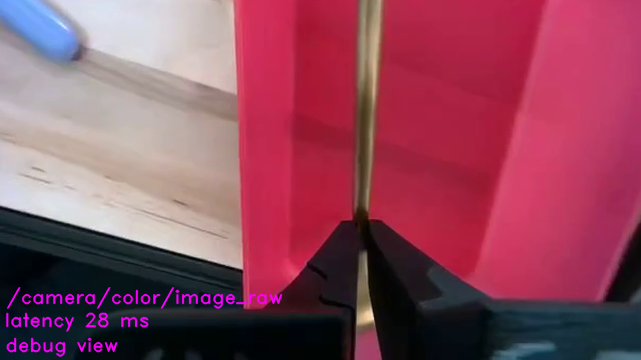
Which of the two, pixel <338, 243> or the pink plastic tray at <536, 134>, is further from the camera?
the pink plastic tray at <536, 134>

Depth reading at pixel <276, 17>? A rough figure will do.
14 cm

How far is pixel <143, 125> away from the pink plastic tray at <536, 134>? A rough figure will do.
19 cm

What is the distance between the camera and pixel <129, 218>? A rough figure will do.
19 cm

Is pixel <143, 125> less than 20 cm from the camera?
yes

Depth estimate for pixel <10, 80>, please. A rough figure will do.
16 cm

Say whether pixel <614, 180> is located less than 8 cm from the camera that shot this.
no

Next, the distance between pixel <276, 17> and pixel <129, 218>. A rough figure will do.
13 cm

